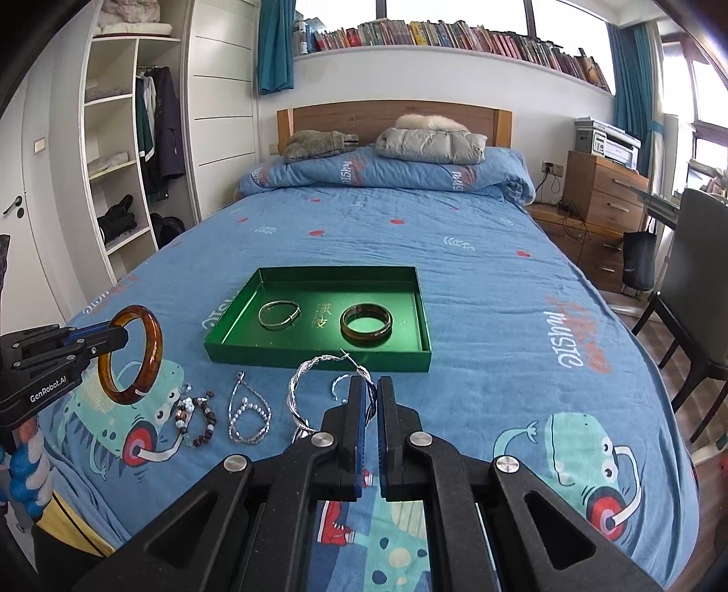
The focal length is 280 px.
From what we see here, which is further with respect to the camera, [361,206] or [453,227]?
[361,206]

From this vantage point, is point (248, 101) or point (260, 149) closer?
point (248, 101)

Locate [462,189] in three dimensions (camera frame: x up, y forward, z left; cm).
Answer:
(58.7, 121.6, -44.2)

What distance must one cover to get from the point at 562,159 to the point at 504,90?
608mm

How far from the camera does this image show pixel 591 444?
0.220 meters

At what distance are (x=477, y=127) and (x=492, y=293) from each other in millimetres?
1486

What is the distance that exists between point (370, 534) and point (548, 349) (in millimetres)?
347

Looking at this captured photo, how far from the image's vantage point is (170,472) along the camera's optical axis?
0.215 m

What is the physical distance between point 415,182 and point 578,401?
1.209 meters

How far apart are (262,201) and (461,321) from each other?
1123 mm

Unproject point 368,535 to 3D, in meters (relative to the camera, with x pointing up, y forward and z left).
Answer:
(-0.195, 0.185, 0.002)

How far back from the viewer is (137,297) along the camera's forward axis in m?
0.512

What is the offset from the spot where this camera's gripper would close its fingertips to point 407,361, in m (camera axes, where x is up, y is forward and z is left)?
(-0.023, 0.197, -0.042)

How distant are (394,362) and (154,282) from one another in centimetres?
65.7

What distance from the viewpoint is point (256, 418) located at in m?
0.283

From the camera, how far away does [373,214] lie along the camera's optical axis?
913 millimetres

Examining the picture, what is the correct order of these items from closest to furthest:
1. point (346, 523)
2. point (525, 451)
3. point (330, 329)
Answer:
1. point (346, 523)
2. point (525, 451)
3. point (330, 329)

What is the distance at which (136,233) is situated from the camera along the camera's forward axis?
0.998 meters

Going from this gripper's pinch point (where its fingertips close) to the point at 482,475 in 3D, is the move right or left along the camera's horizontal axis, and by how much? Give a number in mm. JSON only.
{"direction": "right", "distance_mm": 31}

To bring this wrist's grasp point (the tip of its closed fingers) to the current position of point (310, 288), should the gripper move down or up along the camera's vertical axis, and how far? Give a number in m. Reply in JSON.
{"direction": "up", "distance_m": 0.077}

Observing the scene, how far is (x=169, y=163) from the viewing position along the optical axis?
3.472 ft

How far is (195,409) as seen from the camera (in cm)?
29.0

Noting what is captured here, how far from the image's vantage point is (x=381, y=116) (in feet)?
4.819

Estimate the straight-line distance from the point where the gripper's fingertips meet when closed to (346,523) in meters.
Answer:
0.166

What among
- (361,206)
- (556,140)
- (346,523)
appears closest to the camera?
(346,523)

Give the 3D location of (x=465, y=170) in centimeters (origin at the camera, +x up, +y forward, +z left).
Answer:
(67.5, 117.3, -45.7)

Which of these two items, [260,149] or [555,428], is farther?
[260,149]
